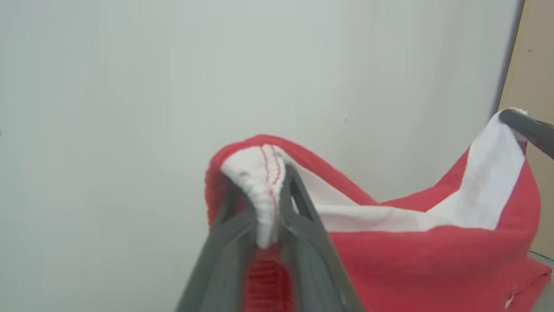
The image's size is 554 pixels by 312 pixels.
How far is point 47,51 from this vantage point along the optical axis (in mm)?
317

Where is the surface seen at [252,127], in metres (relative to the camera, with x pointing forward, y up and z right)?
(0.531, 0.048, -0.041)

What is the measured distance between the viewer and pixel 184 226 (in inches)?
18.88

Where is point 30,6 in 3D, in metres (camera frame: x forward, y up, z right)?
(0.299, 0.154, -0.251)

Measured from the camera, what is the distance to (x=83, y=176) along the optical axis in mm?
366

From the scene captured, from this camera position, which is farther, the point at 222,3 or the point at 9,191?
the point at 222,3

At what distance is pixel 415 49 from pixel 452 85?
277 mm

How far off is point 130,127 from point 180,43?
13.0cm

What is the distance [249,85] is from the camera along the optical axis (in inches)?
20.05

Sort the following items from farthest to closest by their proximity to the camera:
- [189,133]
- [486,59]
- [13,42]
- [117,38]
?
1. [486,59]
2. [189,133]
3. [117,38]
4. [13,42]

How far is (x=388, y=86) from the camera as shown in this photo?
30.04 inches

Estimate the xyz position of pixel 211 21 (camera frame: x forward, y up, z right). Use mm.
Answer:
(436, 188, -91)

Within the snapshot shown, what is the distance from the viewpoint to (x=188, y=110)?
1.468 ft

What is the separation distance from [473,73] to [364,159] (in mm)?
589

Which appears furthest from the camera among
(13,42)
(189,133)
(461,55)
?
(461,55)

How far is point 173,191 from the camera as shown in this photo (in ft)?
1.50

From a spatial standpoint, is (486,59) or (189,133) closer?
(189,133)

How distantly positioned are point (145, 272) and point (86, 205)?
0.14 m

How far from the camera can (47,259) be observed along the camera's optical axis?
354 mm

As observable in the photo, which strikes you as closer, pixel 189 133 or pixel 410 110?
pixel 189 133

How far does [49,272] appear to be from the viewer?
0.36 meters

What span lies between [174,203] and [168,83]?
175 millimetres

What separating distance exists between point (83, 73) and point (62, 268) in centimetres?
24.2
